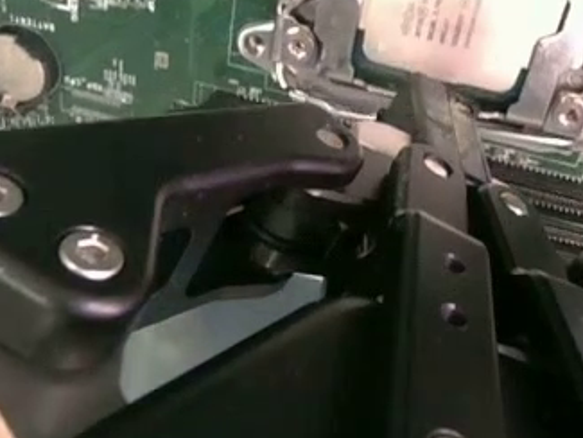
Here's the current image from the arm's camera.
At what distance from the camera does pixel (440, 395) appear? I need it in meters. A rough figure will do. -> 0.07 m
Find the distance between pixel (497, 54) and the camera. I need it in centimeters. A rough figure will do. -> 16 cm
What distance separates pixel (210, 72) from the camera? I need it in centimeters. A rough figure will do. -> 20 cm
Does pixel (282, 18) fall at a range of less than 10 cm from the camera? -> No
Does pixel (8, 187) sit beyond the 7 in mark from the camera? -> No
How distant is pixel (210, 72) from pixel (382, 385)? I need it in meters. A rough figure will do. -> 0.14 m
